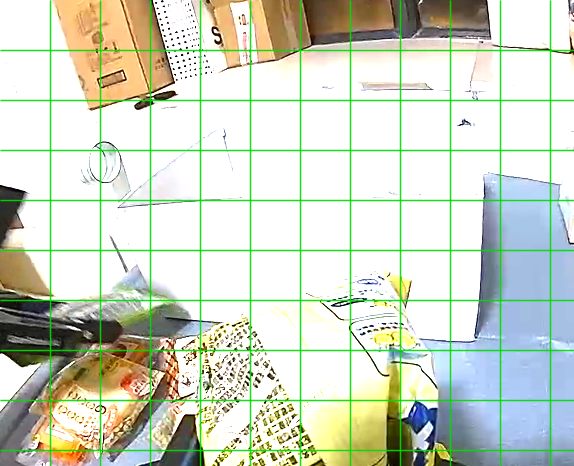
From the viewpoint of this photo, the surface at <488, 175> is 520 millimetres away.
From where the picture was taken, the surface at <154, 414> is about 298 millimetres away.
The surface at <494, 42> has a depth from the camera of 737 millimetres.
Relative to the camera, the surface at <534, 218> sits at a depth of 420 millimetres.
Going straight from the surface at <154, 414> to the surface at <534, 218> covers 418 millimetres.
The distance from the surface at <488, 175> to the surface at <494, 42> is 405 millimetres.
